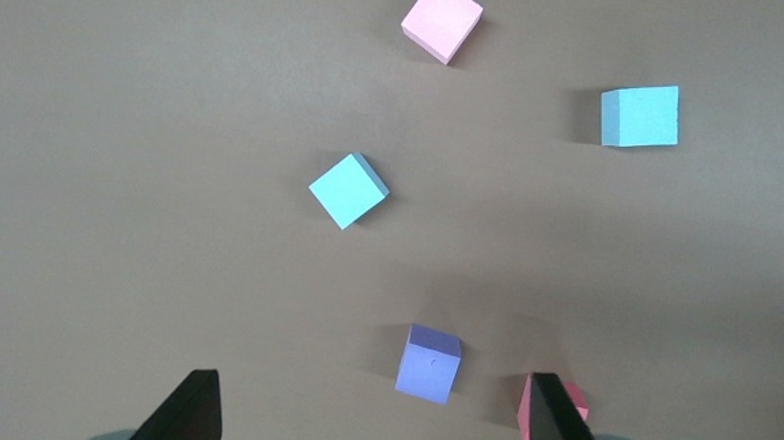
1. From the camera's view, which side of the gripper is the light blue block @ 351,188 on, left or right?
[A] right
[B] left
[B]
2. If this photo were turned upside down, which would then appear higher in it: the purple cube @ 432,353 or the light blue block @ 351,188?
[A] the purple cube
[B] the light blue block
[A]
